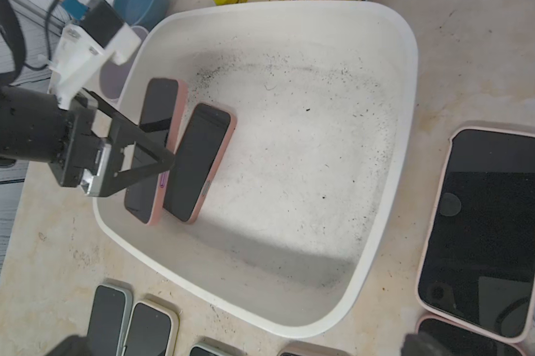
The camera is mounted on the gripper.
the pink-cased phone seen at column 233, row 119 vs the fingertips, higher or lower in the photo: Higher.
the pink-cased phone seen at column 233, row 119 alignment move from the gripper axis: Left: 2.3 centimeters, down: 6.4 centimeters.
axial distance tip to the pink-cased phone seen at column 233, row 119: 32.4 centimeters.
